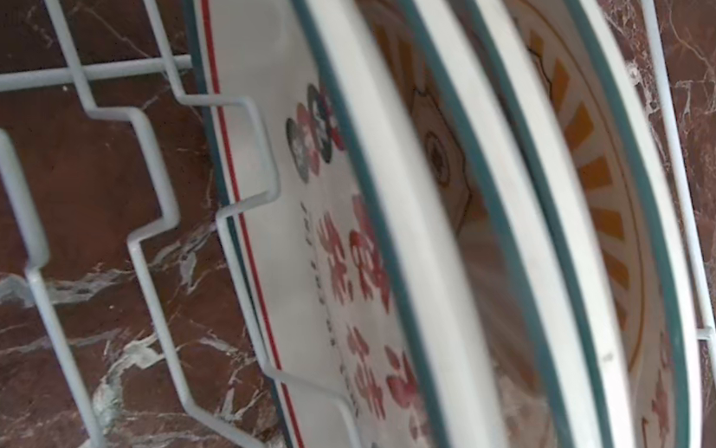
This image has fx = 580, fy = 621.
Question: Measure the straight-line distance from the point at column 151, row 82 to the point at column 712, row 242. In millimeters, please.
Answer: 416

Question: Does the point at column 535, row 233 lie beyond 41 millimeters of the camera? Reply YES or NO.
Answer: YES.

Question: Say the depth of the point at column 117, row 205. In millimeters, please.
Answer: 229

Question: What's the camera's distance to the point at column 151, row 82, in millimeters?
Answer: 236

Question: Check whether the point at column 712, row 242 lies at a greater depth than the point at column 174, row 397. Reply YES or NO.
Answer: YES.

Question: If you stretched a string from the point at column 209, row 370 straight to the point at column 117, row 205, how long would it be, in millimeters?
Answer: 63

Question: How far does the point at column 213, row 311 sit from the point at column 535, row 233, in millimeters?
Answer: 189

